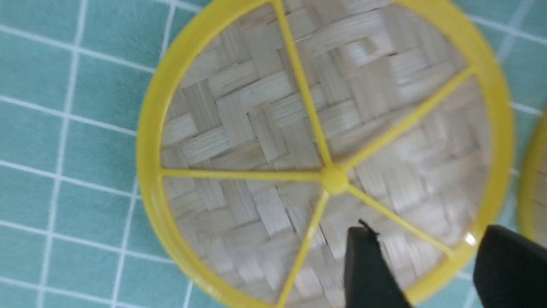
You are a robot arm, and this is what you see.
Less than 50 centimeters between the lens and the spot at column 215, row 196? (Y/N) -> Y
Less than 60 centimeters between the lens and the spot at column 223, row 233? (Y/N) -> Y
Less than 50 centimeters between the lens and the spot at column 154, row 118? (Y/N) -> Y
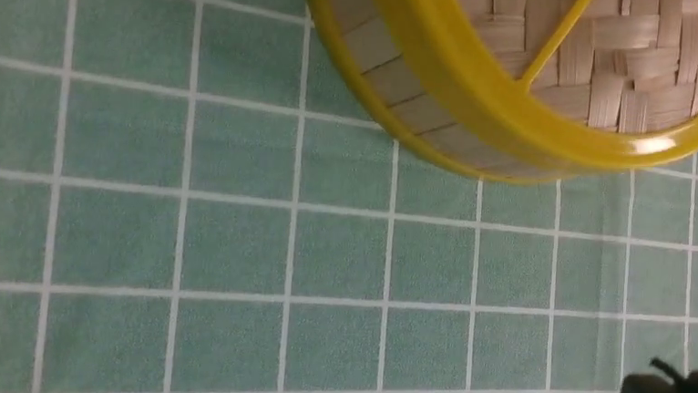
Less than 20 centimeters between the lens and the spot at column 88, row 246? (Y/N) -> N
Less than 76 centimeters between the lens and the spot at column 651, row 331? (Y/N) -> Y
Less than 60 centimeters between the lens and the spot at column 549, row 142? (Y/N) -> Y
